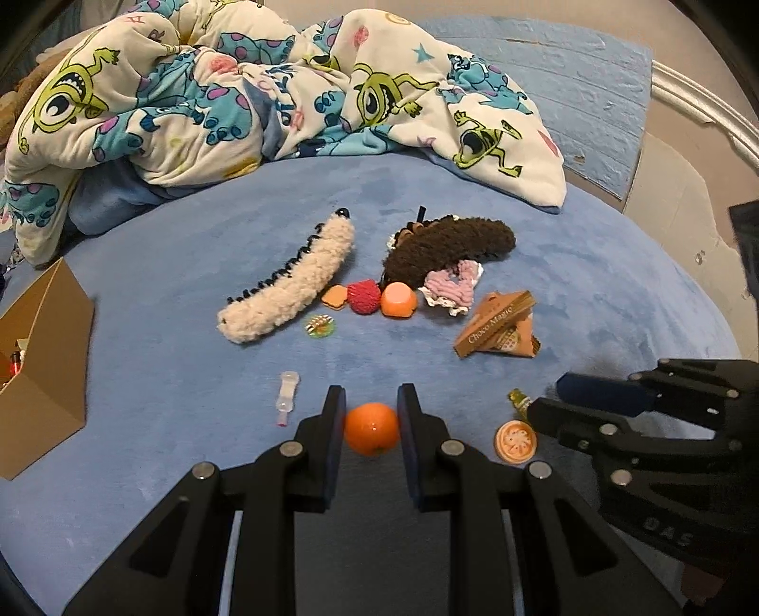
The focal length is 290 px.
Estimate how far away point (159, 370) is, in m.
0.177
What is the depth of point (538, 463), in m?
0.067
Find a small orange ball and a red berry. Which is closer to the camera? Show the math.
Small orange ball: pixel (373, 433), depth ≈ 11.2 cm
Red berry: pixel (365, 296), depth ≈ 20.1 cm
Comparison: 11.2 < 20.1
Closer to the camera: small orange ball
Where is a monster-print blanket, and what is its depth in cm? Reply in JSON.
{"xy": [180, 110], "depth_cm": 32.3}
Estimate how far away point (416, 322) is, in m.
0.202
